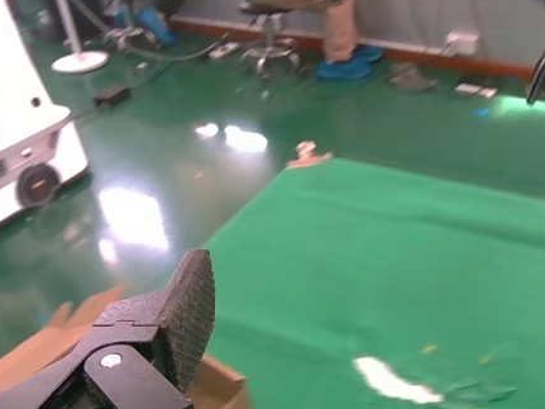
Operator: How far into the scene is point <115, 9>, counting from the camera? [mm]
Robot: 4156 millimetres
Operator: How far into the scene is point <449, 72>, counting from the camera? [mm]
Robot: 3188 millimetres
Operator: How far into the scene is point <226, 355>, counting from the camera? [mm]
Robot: 608 millimetres
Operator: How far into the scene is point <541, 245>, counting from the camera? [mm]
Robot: 685 millimetres
